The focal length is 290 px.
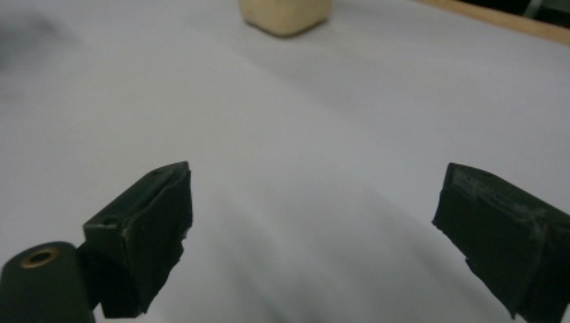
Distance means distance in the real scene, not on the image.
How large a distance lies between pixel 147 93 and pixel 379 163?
0.634 ft

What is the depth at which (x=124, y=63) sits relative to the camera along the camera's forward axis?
276 millimetres

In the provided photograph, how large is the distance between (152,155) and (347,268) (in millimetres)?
142

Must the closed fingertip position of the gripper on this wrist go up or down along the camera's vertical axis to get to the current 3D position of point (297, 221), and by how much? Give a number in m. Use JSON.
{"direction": "down", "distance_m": 0.026}

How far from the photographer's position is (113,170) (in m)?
0.188

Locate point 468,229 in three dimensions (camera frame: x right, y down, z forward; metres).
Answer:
(0.051, 0.019, 0.080)

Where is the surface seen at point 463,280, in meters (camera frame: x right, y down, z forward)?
(0.084, 0.056, 0.136)

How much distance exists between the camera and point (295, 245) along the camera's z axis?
15.0cm

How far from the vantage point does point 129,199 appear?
0.068 m

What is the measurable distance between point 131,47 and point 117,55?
1.8 centimetres

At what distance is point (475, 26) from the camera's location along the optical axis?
0.311 meters

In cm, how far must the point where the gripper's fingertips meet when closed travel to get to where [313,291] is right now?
5.8

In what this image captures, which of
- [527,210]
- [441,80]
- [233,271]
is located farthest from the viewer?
[441,80]

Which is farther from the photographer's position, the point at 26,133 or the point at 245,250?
the point at 26,133

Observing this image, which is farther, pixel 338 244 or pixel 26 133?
pixel 26 133

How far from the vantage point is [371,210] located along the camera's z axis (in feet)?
0.535

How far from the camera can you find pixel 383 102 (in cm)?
22.7

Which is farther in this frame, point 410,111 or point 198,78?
point 198,78

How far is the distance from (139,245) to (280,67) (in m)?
0.227

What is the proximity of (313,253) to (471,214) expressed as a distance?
0.083 metres

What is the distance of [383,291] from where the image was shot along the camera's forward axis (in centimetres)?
13.4

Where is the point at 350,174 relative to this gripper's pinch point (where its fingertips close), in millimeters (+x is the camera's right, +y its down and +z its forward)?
(32, 2, 69)

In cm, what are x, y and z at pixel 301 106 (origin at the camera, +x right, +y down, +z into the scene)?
(1.3, -4.2, 22.6)

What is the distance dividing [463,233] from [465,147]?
0.134 meters

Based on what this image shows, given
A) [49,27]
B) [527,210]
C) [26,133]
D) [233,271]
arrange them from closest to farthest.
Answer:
[527,210] < [233,271] < [26,133] < [49,27]

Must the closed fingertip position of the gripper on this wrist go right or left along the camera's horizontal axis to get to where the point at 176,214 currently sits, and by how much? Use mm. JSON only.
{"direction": "left", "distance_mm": 38}

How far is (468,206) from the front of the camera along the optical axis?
0.262 ft
